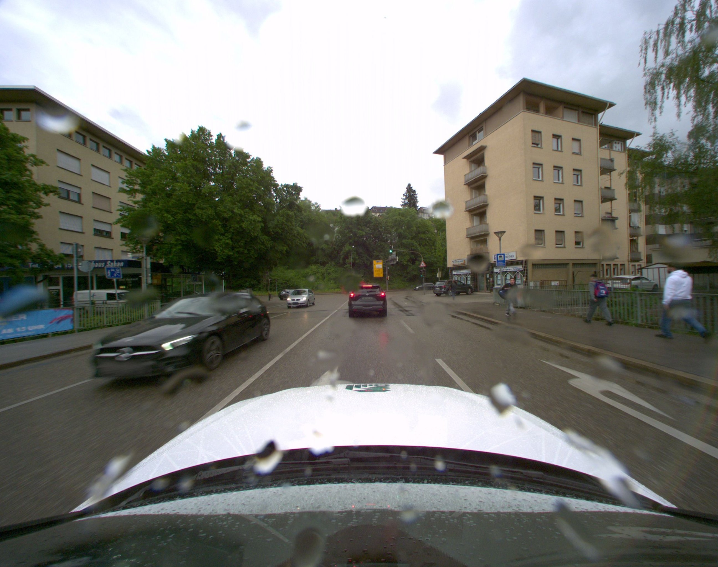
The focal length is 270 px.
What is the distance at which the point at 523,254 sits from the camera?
75.9ft

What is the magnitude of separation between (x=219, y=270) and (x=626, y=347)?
2920 cm

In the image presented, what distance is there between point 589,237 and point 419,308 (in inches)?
801

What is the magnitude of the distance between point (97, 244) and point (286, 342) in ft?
107

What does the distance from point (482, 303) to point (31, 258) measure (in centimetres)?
2457

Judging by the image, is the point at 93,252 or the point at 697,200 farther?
the point at 93,252

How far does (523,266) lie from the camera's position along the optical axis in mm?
23278

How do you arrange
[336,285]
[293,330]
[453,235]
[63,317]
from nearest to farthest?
[293,330], [63,317], [453,235], [336,285]

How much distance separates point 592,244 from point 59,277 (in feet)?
156

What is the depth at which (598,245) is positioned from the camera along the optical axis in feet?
83.8

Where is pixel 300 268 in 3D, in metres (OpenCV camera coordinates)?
(-16.32, -3.44, 69.10)

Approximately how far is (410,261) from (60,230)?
64.4m

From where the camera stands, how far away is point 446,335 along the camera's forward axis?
25.7ft

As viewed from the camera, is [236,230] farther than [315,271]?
No

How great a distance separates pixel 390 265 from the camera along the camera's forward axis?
61.5 m

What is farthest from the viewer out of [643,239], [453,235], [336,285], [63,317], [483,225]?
[336,285]

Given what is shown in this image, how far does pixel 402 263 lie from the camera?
6757cm

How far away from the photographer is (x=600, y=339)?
249 inches

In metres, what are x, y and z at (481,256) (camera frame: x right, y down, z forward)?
(11.87, -2.52, 27.04)

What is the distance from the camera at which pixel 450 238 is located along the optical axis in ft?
106

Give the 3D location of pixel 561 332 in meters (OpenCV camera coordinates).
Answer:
(5.34, 1.36, 7.26)

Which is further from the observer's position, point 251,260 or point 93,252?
point 93,252

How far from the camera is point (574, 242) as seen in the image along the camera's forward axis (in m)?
24.5
